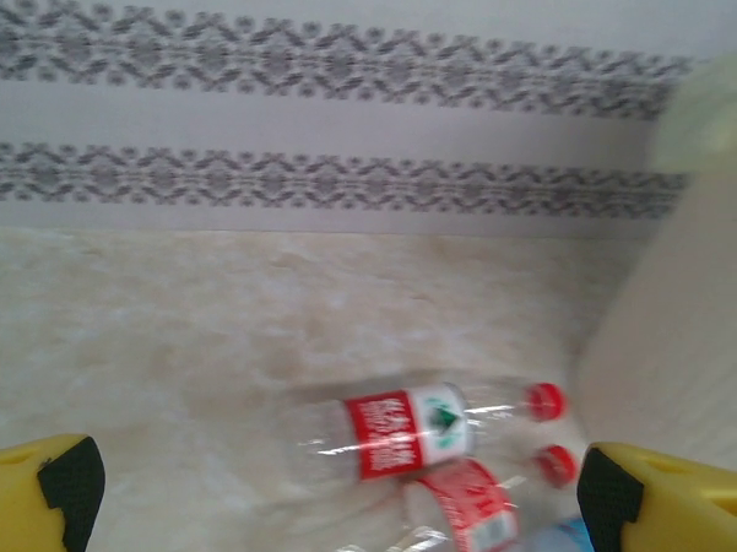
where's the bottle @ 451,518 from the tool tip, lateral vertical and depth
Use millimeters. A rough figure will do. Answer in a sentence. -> The move that takes the tool tip to the bottle @ 451,518, in its own frame, is 71 millimetres to the right, 193 millimetres down and 139 millimetres forward.
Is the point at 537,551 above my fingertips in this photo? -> No.
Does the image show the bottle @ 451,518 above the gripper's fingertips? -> No.
